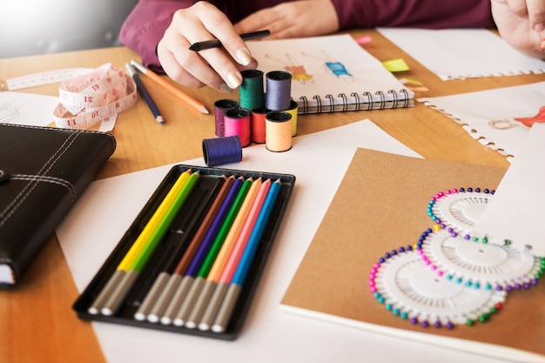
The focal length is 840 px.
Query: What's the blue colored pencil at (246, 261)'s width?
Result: 6mm
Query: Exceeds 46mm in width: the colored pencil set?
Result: yes
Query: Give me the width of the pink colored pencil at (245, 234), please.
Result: 7mm
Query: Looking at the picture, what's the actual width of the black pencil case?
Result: 110mm
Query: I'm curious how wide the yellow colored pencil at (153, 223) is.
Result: 6mm
